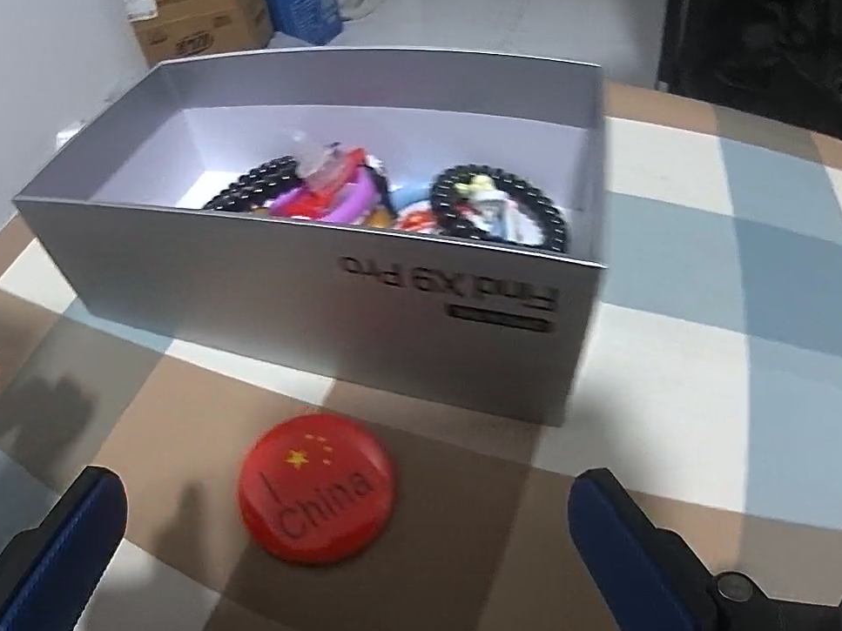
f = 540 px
Does the red round China badge measure less than 2 centimeters from side to side? (Y/N)
N
From this vantage point, how far off is the box, in cm?
12.9 centimeters from the camera.
Distance, the box at pixel x=338, y=297 to the red round China badge at pixel x=318, y=501, in cm?
They're about 5.2 centimeters apart.
What's the camera's distance to the red round China badge, in cm?
I'd say 13.1 centimeters.
